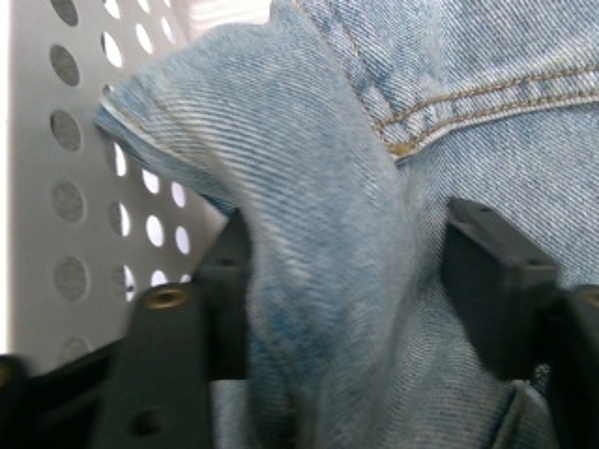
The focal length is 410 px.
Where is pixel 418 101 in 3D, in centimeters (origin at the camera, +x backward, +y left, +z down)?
(-9.8, -2.9, -3.0)

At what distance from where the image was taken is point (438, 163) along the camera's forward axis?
9.6cm

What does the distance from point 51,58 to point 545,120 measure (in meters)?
0.115

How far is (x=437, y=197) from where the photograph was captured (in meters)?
0.095

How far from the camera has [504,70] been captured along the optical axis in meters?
0.100

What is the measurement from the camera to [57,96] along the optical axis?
3.40 inches

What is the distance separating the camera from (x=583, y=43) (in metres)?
0.095

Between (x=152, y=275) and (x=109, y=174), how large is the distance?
2.8cm

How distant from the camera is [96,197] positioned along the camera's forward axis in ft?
0.304

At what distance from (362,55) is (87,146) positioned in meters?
0.066

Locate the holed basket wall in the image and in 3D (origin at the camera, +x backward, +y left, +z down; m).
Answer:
(75, 188), at (-0.087, 0.046, -0.008)

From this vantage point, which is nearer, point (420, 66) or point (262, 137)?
point (262, 137)

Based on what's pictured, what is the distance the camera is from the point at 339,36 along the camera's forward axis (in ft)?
0.308

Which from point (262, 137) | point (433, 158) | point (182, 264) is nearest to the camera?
point (262, 137)

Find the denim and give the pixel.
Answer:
(337, 281)

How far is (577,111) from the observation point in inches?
3.84

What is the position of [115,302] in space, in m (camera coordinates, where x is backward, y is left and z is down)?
(-0.092, 0.040, 0.017)

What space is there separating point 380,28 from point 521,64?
3.8cm

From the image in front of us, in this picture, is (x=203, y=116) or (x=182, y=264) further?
(x=182, y=264)
